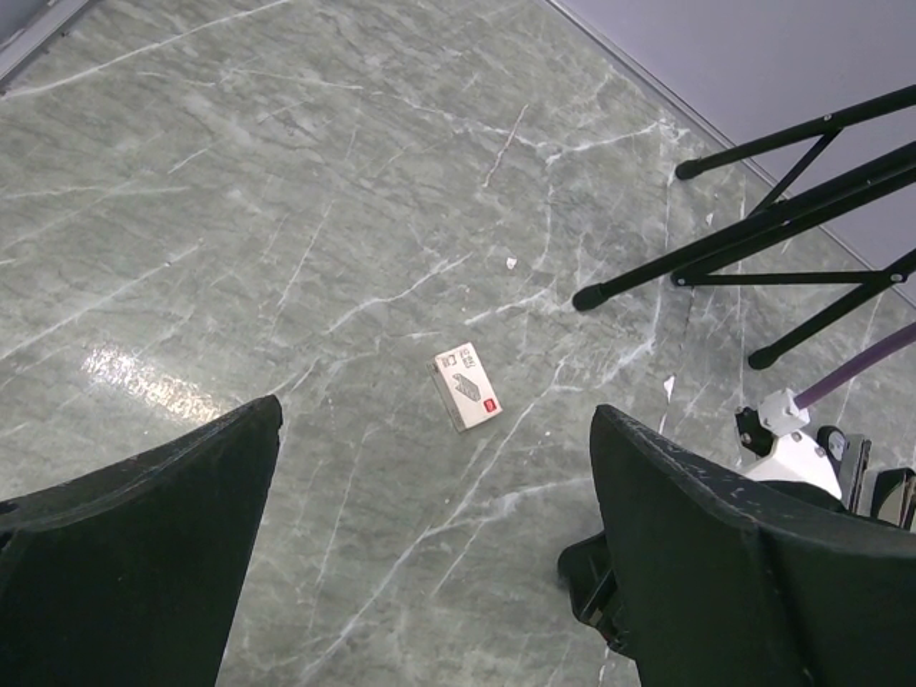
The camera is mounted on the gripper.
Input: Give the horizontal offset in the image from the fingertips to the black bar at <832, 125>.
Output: right by 25.0 centimeters
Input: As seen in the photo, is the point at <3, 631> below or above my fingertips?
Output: below
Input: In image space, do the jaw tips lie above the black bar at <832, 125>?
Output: no
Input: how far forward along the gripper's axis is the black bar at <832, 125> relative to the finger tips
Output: approx. 26.7 centimeters
